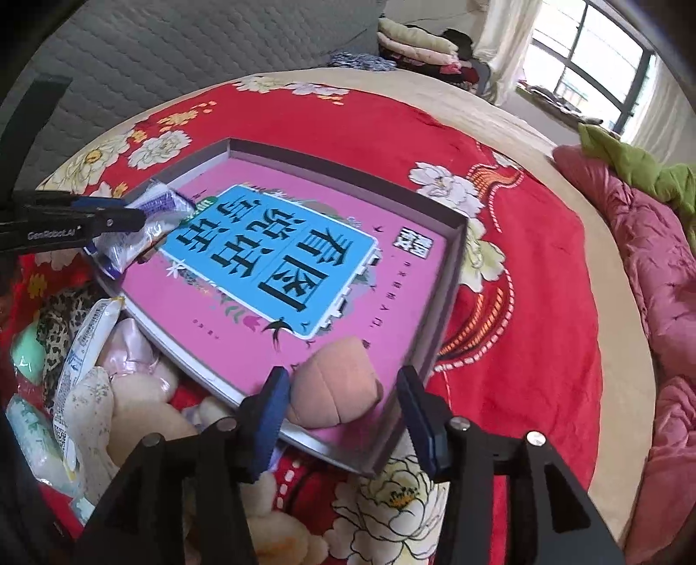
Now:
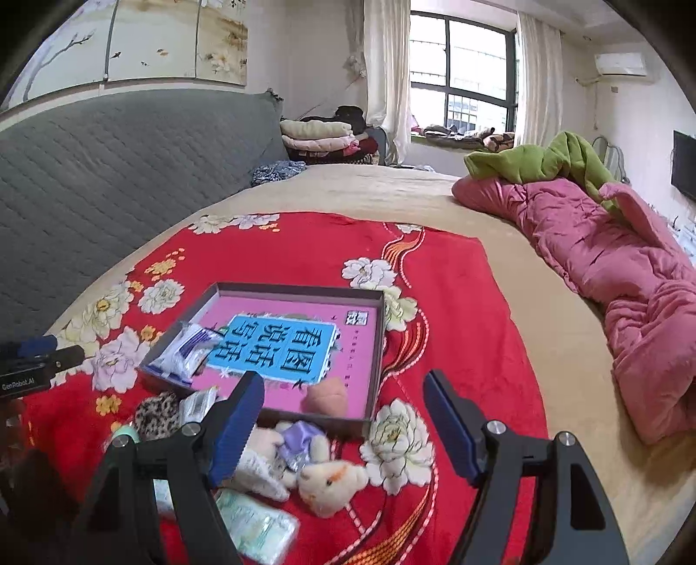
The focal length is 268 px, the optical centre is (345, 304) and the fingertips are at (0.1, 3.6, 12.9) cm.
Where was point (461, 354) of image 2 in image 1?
[541, 365]
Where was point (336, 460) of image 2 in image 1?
[282, 517]
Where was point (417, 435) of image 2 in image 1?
[438, 507]
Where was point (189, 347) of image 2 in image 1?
[142, 216]
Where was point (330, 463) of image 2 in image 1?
[268, 524]
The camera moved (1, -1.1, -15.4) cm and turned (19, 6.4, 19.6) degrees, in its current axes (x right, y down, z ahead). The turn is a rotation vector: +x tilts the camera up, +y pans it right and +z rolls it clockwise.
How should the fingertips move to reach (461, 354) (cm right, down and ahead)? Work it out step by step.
In image 1: (541, 365)
Lens distortion: too large to triangulate
Depth ≈ 33.1 cm
Right of the camera ≈ 15.6 cm
Down from the camera ≈ 6.8 cm
Offset = (right, down, depth) - fingertips = (15.6, 6.8, 33.1) - (0.1, 3.6, 12.9) = (15.5, 3.2, 20.2) cm
Between the fingers? no
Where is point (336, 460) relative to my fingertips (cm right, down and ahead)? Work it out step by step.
In image 1: (282, 517)
Lens distortion: too large to triangulate
Depth ≈ 20.2 cm
Right of the camera ≈ -0.7 cm
Down from the camera ≈ 13.5 cm
Offset = (right, down, depth) - fingertips = (-0.7, 13.5, 20.2) - (0.1, 3.6, 12.9) = (-0.8, 9.9, 7.3) cm
Between the fingers? no
